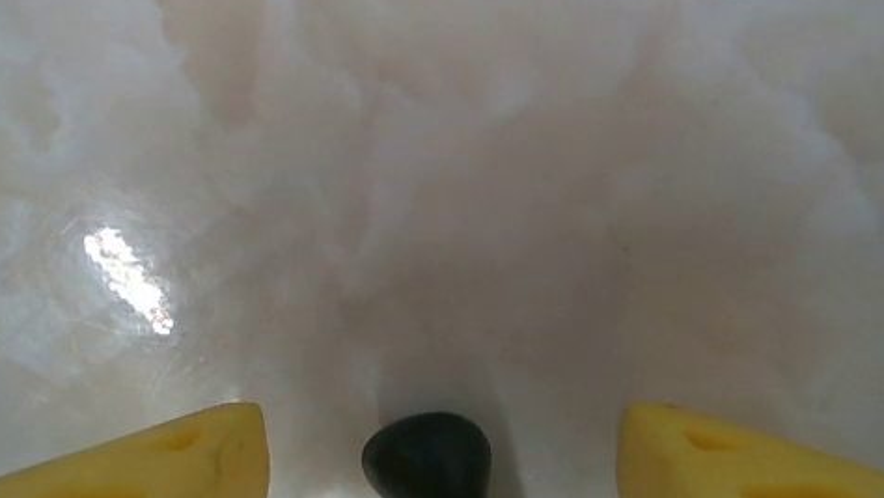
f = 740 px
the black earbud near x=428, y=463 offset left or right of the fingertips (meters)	left: 0.002
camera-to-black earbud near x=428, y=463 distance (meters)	0.091
